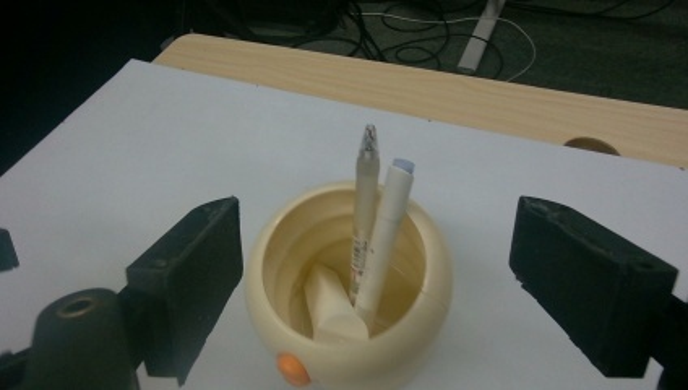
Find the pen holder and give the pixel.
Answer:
[422, 275]

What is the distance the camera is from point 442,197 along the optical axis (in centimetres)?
28.7

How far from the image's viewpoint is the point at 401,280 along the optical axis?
0.193 m

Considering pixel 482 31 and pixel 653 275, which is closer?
pixel 653 275

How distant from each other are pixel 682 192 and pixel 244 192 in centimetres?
34.6

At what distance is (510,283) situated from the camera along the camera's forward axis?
9.53 inches

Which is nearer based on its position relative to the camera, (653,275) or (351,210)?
(653,275)

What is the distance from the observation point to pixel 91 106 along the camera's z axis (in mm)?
414

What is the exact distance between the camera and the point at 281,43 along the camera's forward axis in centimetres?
153.0

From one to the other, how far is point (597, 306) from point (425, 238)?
0.096 m

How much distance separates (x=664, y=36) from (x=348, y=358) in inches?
67.89

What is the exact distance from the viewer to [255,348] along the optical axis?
240 millimetres

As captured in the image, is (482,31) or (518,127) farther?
(482,31)

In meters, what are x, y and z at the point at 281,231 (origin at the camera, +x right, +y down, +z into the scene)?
(-0.032, 0.019, 0.183)

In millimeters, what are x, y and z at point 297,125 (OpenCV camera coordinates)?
(-46, -69, 356)

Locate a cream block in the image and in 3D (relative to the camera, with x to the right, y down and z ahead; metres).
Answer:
(333,312), at (-0.005, 0.057, 0.171)

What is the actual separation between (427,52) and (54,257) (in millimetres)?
1361

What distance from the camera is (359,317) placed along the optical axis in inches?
6.64

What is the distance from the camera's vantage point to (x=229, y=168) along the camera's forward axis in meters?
0.335
